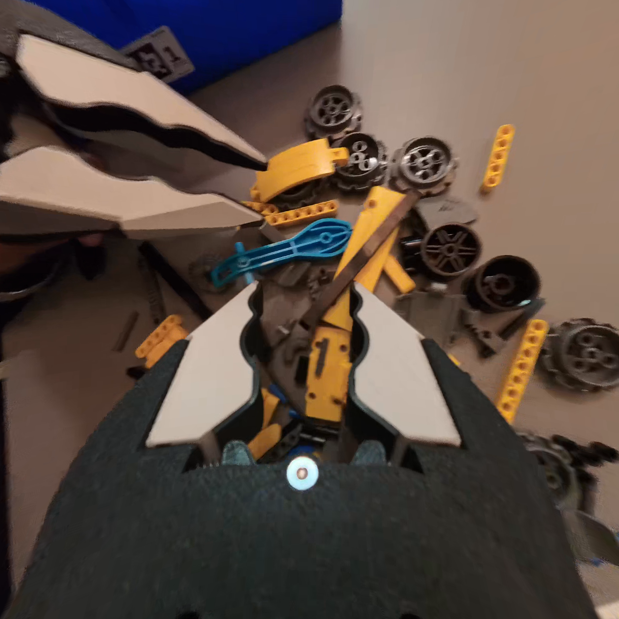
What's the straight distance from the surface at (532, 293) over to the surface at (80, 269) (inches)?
Somewhere around 11.8 inches.

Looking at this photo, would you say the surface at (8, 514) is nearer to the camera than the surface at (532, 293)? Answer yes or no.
no

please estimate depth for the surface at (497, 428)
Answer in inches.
The surface at (497, 428) sits about 2.5 inches away.

